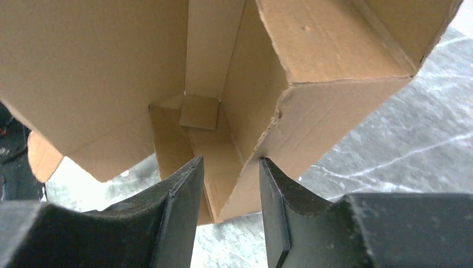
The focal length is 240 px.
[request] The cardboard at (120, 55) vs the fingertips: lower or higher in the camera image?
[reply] higher
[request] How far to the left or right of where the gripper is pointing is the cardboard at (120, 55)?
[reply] left: 0.106 metres
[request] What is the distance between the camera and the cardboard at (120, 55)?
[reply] 0.222 metres
